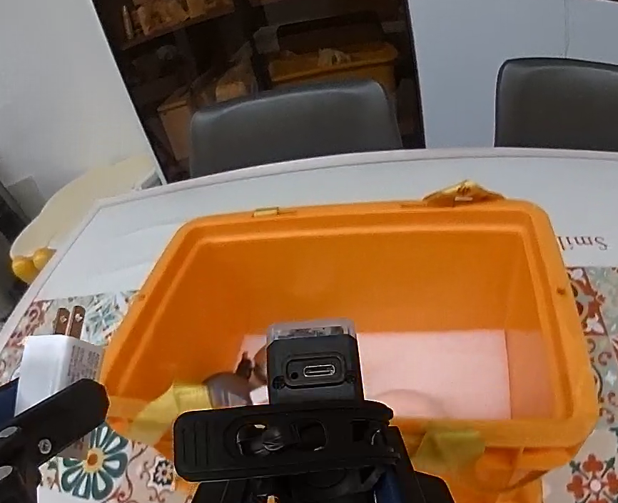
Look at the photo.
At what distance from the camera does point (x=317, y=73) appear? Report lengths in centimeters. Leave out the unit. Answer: 119.5
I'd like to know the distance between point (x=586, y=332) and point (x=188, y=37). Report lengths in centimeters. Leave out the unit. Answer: 140.8
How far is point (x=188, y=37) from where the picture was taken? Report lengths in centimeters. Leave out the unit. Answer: 131.2
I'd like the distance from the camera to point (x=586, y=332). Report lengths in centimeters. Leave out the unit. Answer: 35.9
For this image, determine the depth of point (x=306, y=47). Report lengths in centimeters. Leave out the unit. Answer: 140.7
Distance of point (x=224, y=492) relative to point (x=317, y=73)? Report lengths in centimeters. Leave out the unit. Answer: 125.2
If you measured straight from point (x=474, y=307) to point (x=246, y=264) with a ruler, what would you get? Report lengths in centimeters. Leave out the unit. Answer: 19.9
